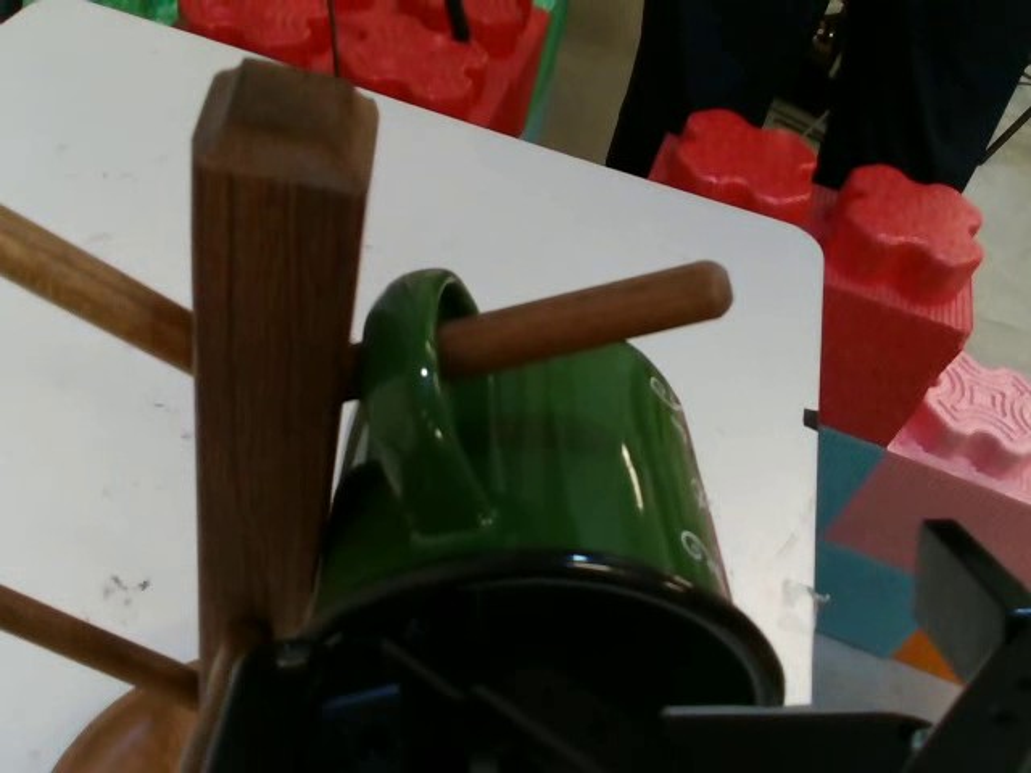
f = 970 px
1. depth of the peg
No need to be exact.
approximately 15 cm
2. Actual length of the peg, please. No need to be exact.
approximately 5 cm
3. How far off is the green handle from whoever took this picture? No need to be exact.
approximately 15 cm
